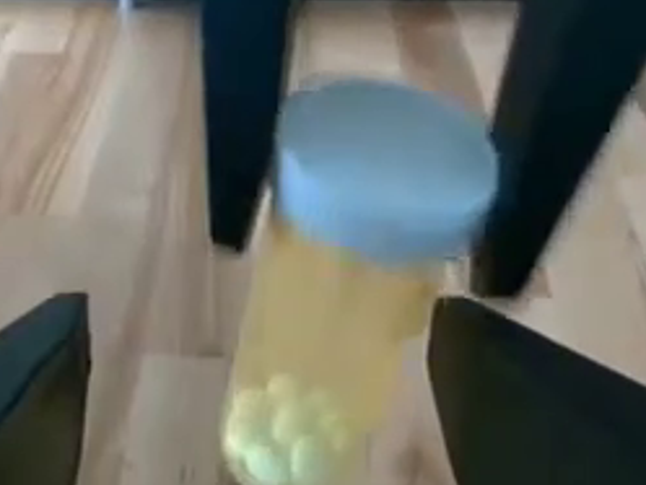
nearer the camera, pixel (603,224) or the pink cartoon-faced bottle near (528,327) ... Not in frame.
larger camera distance the pale yellow bottle near (346,312) or pixel (180,232) ... Pixel (180,232).
pixel (175,299) observed depth ... 374 millimetres.
